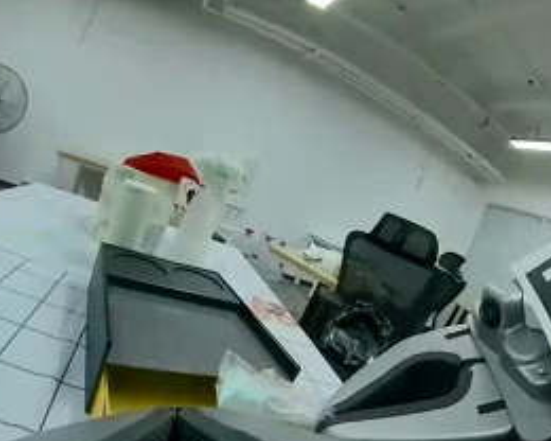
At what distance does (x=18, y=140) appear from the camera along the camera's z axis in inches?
114.06

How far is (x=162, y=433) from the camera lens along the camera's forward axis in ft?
0.270

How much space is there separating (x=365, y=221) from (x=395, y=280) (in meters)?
3.098

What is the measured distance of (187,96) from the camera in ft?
11.817

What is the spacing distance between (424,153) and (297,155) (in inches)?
83.26

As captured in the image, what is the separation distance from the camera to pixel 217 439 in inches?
3.00

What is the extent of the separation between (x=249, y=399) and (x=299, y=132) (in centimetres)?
417.3

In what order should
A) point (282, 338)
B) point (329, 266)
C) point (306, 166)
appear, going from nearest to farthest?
point (282, 338), point (329, 266), point (306, 166)

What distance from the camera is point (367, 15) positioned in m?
3.824

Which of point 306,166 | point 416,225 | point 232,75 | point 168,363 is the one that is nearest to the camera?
point 168,363

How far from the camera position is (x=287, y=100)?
4046mm

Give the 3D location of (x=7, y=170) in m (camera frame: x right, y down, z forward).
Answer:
(-3.061, -0.677, 2.876)

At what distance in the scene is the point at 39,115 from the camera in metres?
2.972

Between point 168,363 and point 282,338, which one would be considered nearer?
point 168,363

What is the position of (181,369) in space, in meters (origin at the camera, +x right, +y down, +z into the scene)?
(-0.077, 0.131, 0.253)

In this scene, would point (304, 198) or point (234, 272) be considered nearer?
point (234, 272)

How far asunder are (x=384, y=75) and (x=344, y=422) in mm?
4754

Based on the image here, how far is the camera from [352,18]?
3.364m

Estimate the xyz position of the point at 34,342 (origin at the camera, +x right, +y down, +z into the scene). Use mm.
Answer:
(-246, 129, 256)

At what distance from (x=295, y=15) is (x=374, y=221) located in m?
2.858

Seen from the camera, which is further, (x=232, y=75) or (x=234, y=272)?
(x=232, y=75)

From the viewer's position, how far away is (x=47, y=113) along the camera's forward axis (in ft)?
9.869

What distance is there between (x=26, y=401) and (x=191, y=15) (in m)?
4.321
